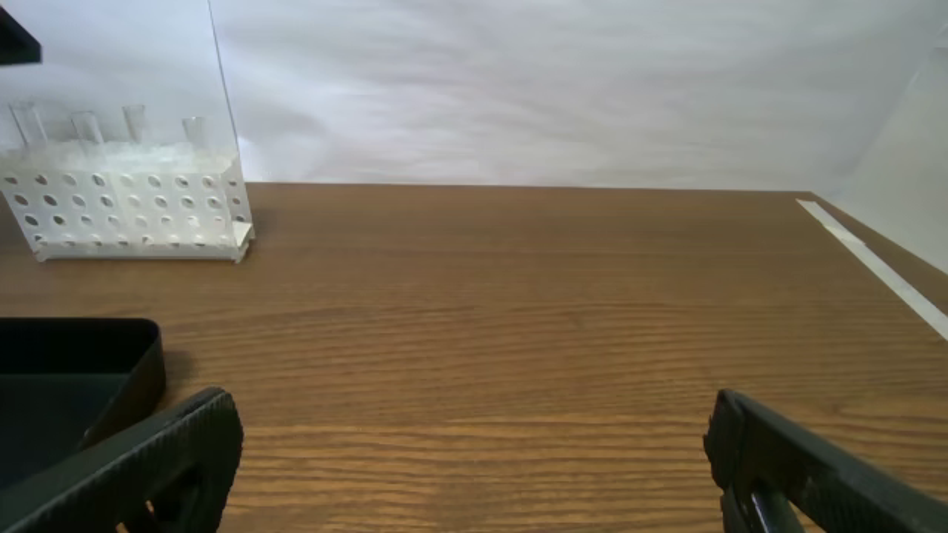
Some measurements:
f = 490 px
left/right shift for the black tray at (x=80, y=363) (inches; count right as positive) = -10
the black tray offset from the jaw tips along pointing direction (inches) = 6
